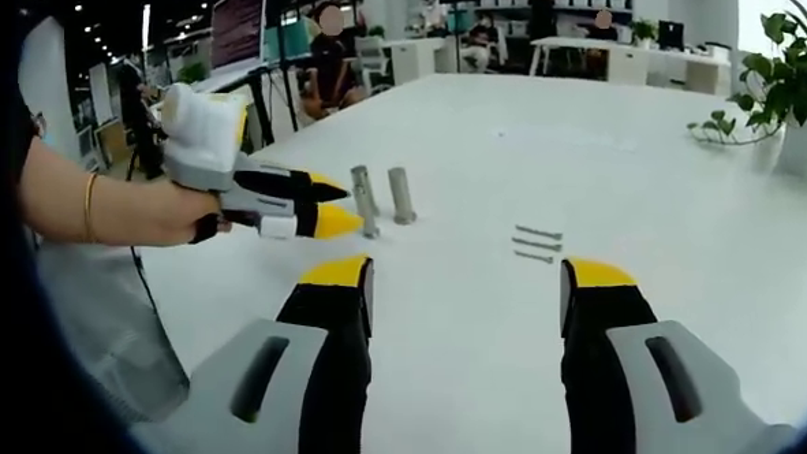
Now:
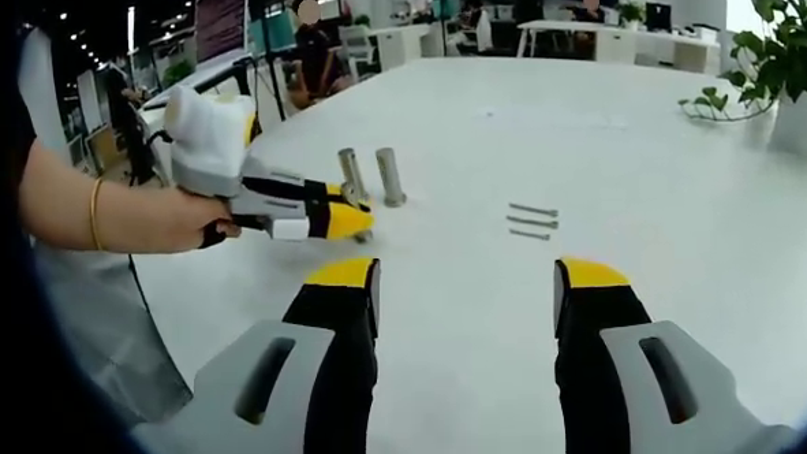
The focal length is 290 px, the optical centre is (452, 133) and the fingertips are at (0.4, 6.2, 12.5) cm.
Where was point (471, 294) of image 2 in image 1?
[475, 311]
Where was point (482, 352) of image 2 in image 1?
[482, 365]
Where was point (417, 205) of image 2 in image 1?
[426, 223]
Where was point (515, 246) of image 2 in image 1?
[520, 267]
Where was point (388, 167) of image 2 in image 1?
[399, 187]
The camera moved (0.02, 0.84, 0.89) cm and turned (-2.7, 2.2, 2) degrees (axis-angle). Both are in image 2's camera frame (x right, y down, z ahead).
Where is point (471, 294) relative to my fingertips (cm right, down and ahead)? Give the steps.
In image 1: (475, 311)
Lens distortion: too large to triangulate
Estimated depth: about 19.9 cm
Right of the camera: about 1.5 cm
Down from the camera: about 12.5 cm
From the fingertips = (right, down, depth) - fingertips = (1.5, 12.5, 19.9) - (0.4, 6.2, 12.5) = (1.1, 6.3, 7.4) cm
Would the fingertips close on that exact spot? no
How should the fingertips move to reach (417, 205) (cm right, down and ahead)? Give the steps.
In image 1: (426, 223)
Lens distortion: small
Corrected for the turn = (426, 223) rotated by (2.7, -2.2, -2) degrees = (418, 210)
Shift in y = 210 - 205 = 5 px, too small to triangulate
Estimated depth: about 30.9 cm
Right of the camera: about -3.8 cm
Down from the camera: about 8.0 cm
From the fingertips = (right, down, depth) - fingertips = (-3.8, 8.0, 30.9) - (0.4, 6.2, 12.5) = (-4.2, 1.8, 18.4) cm
Would the fingertips close on that exact spot? no
